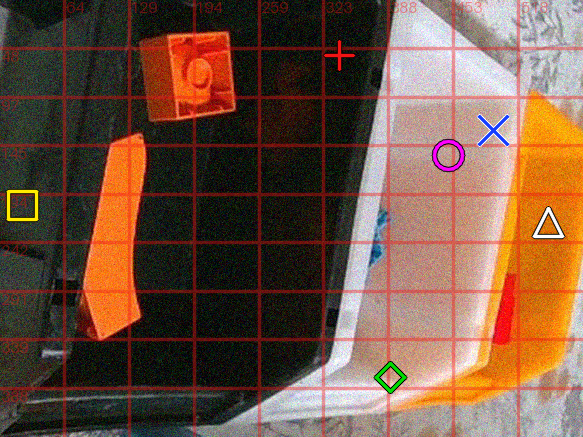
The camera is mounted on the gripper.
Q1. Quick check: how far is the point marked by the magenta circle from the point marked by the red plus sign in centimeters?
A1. 12.1 cm

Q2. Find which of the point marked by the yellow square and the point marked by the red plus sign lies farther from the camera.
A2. the point marked by the red plus sign

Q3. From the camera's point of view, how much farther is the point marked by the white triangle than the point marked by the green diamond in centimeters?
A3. 8.6 cm

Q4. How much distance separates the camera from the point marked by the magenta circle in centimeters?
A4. 35.2 cm

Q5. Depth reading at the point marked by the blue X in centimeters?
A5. 33.9 cm

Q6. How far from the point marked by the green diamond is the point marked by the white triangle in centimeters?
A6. 16.1 cm

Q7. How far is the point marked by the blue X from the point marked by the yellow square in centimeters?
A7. 23.8 cm

